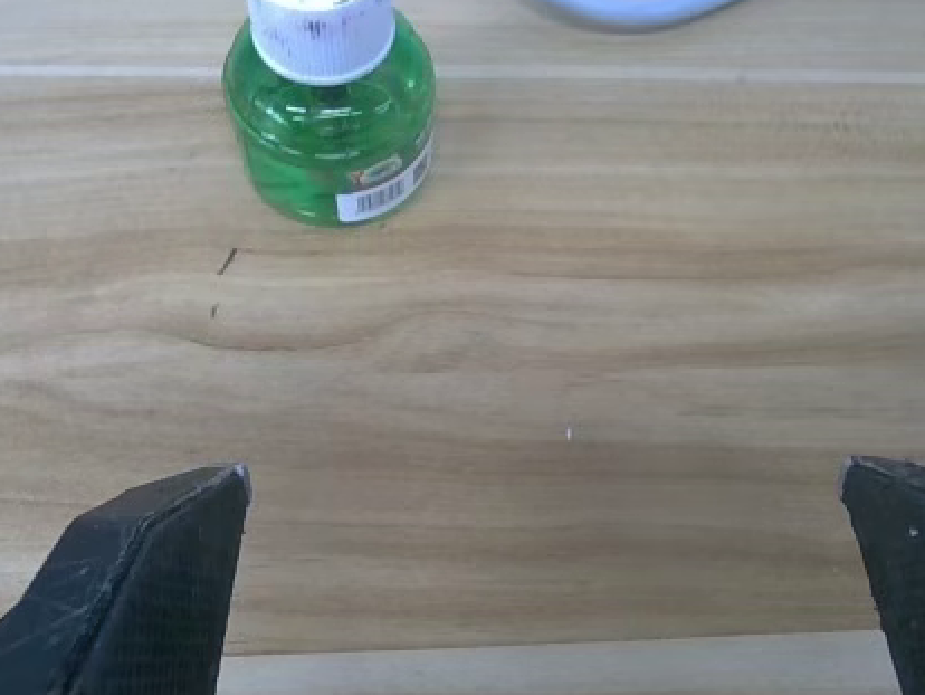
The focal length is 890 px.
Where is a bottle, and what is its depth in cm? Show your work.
Position in the image: (329, 77)
Opposite edges: (231, 53), (427, 53)
Apparent span = 427 - 231 = 196 px
Actual span ≈ 4.0 cm
Distance from the camera = focal length · actual span / apparent span = 890 · 4.0 / 196 = 18.2 cm
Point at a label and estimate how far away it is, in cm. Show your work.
Position in the image: (369, 204)
Opposite edges: (338, 218), (428, 163)
Apparent span = √((428 - 338)² + (218 - 163)²) = 105 px
Actual span ≈ 2.4 cm
Distance from the camera = focal length · actual span / apparent span = 890 · 2.4 / 105 = 20.3 cm
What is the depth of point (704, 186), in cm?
21.3
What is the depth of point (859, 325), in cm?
20.3
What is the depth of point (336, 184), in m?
0.191
